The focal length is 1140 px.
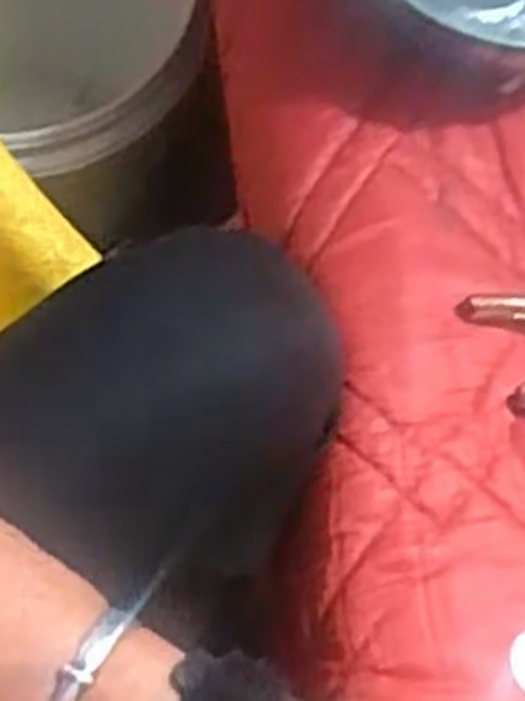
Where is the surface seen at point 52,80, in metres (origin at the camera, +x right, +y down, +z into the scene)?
(-0.183, -0.234, 0.984)

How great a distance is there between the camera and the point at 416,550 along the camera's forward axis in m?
0.403

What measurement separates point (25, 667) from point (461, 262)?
24.4 centimetres

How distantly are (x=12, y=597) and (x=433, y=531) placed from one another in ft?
0.535

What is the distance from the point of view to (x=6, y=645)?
0.302 meters

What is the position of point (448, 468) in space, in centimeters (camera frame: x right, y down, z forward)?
(6.8, 4.4, 41.9)

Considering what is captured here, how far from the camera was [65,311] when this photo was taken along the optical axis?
1.286 ft

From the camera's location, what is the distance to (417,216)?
18.10 inches

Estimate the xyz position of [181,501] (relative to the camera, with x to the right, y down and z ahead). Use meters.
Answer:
(-0.030, 0.055, 0.418)

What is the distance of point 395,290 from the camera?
1.448ft

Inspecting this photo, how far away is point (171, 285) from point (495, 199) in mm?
156

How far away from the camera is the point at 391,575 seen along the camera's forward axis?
1.307 feet

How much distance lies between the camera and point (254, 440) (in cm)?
41.0

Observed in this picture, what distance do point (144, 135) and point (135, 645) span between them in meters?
0.459

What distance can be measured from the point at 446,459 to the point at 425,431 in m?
0.013

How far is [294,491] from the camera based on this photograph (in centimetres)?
41.4

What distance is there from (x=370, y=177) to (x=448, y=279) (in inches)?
2.09

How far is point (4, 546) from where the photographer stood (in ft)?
1.045
